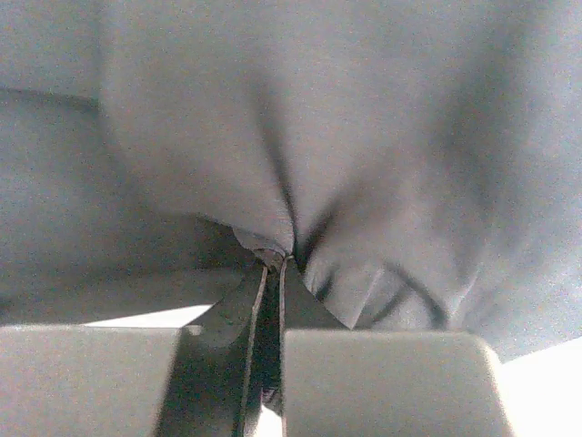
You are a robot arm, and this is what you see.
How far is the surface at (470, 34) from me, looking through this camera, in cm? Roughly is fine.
14 cm

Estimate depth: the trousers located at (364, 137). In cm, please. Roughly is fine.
15 cm

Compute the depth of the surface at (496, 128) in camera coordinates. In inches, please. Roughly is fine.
7 in

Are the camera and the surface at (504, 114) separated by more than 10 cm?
Yes

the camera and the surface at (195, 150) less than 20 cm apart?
Yes

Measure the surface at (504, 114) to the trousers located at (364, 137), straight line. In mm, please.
70 mm

